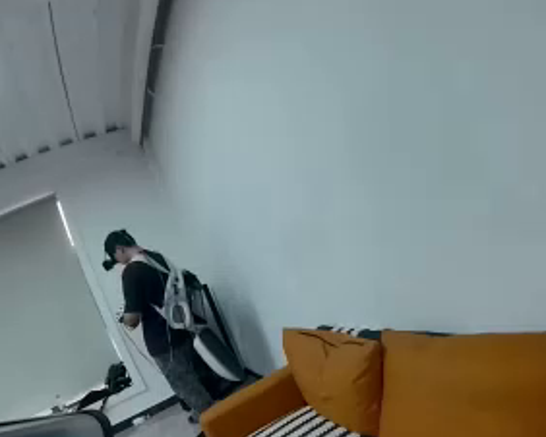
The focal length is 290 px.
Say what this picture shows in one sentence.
A tilted view of a room where a person in dark clothes with a backpack stands near a plain wall, with an orange sofa in the foreground.
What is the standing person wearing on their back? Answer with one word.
Backpack
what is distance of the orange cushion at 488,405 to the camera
Approximately 1.4 feet.
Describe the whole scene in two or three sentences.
The camera is tilted, showing a room with large, plain pale walls and a light ceiling. An orange sofa with a striped black and white item on it fills the lower right. On the left, a person in a black top and dark cap stands looking down, near a large pale panel in the wall.
